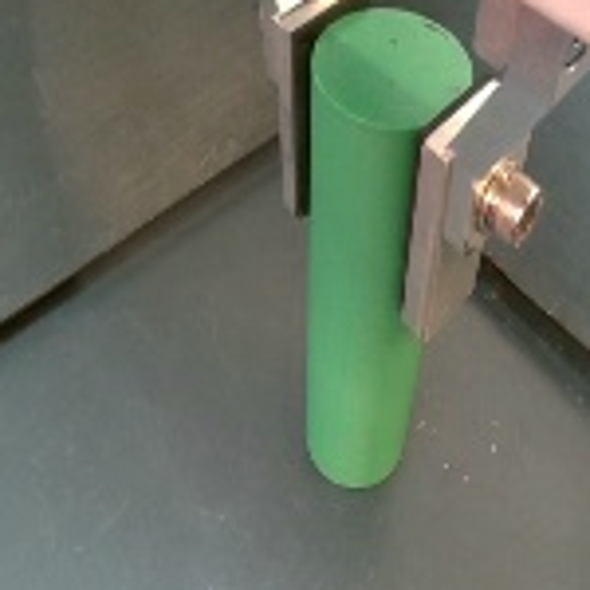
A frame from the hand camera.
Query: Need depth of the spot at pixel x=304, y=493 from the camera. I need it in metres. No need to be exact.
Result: 0.19 m
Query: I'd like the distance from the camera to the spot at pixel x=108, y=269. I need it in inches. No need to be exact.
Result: 9 in
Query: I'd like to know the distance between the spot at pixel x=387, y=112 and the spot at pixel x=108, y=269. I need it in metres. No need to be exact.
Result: 0.15 m
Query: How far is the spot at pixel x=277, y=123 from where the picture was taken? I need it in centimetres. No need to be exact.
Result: 26 cm
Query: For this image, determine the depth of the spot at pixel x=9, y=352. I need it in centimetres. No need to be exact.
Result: 22 cm
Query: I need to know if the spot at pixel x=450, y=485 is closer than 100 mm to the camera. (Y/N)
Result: N
